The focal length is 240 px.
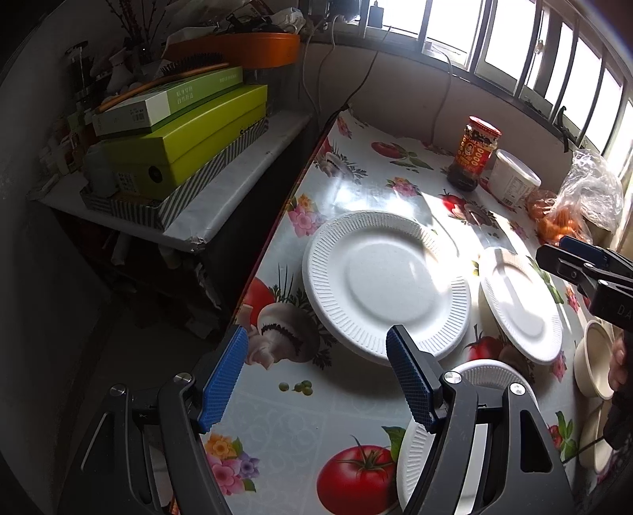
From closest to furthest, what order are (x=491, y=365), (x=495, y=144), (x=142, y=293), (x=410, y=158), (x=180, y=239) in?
(x=491, y=365) → (x=180, y=239) → (x=495, y=144) → (x=410, y=158) → (x=142, y=293)

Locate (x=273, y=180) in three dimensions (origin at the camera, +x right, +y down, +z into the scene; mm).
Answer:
(-76, -158, 432)

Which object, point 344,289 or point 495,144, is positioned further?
point 495,144

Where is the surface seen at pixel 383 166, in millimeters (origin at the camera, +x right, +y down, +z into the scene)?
(118, -170, 381)

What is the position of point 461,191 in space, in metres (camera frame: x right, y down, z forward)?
(0.272, -0.138, 0.376)

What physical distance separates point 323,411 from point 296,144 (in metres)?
0.50

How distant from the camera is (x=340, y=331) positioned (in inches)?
7.03

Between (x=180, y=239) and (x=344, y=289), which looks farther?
(x=180, y=239)

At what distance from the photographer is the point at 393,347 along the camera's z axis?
4.12 inches

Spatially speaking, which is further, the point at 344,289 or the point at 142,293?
the point at 142,293

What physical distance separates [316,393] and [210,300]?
16.18 inches

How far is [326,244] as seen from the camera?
234 millimetres

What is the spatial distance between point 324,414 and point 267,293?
0.362 feet

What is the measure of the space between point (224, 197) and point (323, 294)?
0.20m

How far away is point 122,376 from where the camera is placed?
62.6cm

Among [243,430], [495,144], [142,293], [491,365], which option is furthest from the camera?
[142,293]

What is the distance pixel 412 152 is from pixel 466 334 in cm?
39.6

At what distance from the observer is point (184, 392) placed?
0.212 ft

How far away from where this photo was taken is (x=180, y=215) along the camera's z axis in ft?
0.89

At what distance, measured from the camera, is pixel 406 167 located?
394 mm

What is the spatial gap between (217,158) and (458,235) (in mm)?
360

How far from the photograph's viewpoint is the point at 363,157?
39.1 cm

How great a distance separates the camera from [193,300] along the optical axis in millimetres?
515
